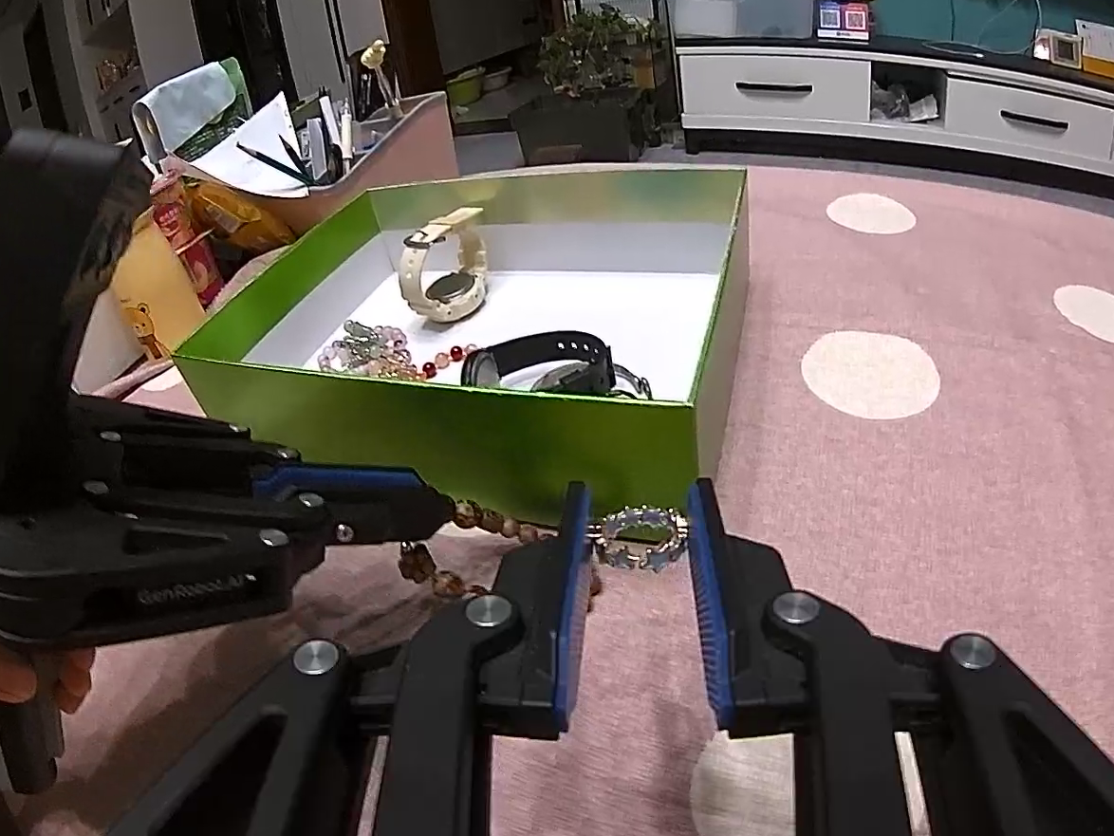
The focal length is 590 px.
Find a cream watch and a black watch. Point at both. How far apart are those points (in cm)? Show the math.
Cream watch: at (454, 296), depth: about 35.3 cm
Black watch: at (591, 373), depth: about 26.1 cm
Gap in the image plane: about 10.5 cm
Depth gap = 35.3 - 26.1 = 9.2 cm
Total distance = sqrt(gap in the image plane^2 + depth gap^2) = sqrt(10.5^2 + 9.2^2) = 14.0 cm
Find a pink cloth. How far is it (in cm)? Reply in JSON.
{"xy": [992, 510], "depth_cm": 20.5}
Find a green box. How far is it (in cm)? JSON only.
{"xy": [639, 253], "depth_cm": 37.2}
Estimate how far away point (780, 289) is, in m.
0.353
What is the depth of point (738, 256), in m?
0.272
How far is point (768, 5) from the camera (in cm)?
151.4
